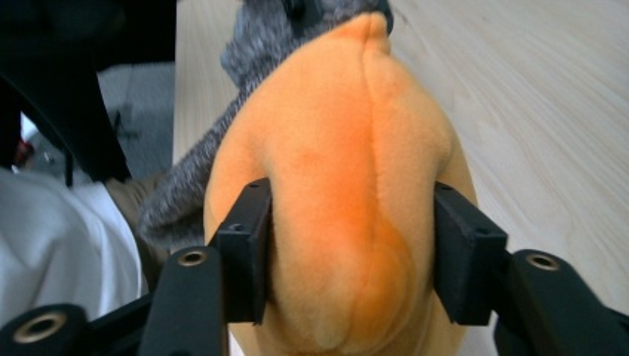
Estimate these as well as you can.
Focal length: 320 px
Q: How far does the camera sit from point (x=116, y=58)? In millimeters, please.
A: 1241 mm
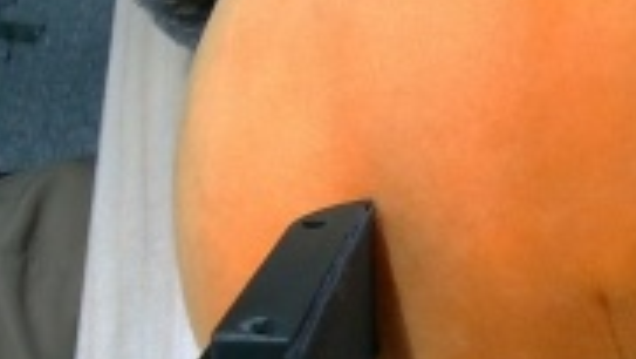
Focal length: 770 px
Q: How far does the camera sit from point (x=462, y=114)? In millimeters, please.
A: 86 mm
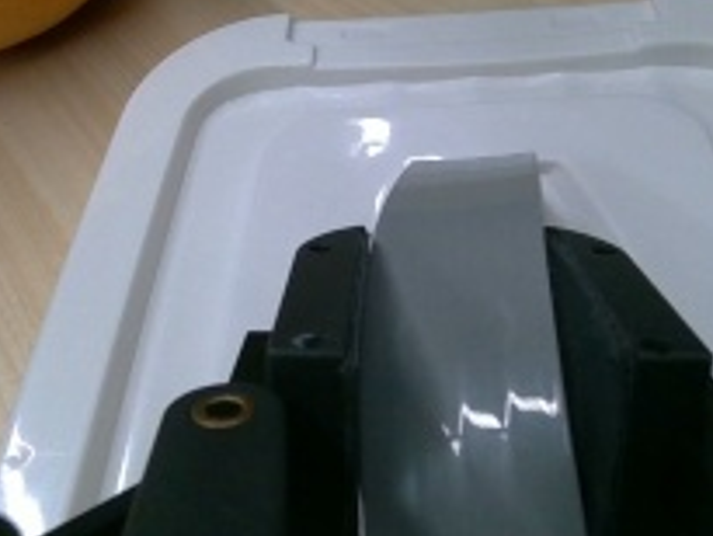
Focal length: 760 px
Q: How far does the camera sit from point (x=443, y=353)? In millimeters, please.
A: 84 mm
